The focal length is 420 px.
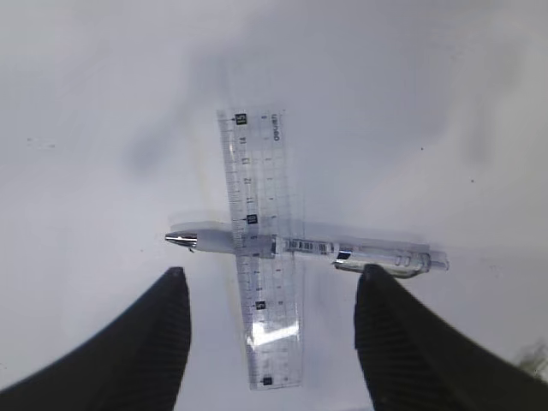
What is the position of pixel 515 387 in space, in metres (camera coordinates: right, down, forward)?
(0.036, 0.030, 0.064)

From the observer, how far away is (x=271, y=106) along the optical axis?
21.3 cm

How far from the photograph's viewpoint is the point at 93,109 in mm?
208

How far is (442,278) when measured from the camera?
0.777 ft

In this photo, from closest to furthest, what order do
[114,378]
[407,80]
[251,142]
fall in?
[114,378] < [251,142] < [407,80]

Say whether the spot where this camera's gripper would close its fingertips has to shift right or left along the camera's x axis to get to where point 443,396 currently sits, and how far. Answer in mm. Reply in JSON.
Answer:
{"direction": "right", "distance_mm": 27}

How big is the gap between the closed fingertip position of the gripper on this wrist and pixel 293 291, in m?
0.112

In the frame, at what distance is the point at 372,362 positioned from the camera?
4.14 inches

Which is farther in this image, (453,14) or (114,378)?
(453,14)

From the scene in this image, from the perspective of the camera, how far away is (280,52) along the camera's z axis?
0.687 feet

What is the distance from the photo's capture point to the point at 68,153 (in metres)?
0.211

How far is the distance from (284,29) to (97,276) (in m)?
0.159

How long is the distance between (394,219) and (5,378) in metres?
0.229

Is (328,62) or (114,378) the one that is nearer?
(114,378)

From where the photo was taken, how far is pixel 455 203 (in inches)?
9.05

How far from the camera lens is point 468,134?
22.4cm

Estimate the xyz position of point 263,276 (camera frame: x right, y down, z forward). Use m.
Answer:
(-0.006, 0.046, 0.221)

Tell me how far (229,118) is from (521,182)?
0.162 metres

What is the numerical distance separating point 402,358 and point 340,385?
7.00 inches

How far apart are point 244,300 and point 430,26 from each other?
0.171m

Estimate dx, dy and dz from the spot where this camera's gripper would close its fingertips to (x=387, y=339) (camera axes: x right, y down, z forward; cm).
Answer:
(2.6, 0.8, -2.7)

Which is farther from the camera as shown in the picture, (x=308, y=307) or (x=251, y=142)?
(x=308, y=307)

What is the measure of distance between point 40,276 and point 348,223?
0.538ft

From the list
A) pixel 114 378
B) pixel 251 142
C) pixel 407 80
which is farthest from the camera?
pixel 407 80

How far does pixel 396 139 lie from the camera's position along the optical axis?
22.1cm

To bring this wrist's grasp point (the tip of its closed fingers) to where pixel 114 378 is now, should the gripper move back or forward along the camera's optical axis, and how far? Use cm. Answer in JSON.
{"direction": "back", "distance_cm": 5.3}

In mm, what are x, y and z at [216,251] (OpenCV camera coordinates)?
(-30, 32, 216)
